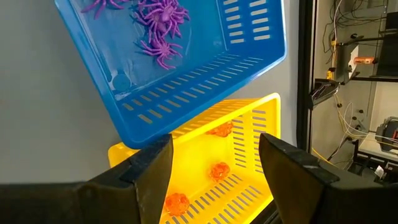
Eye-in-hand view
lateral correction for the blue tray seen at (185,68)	Left.
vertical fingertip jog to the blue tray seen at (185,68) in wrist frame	Up: 2.9 centimetres.
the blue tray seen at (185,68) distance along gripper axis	8.1 centimetres.
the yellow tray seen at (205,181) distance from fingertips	12.1 centimetres.
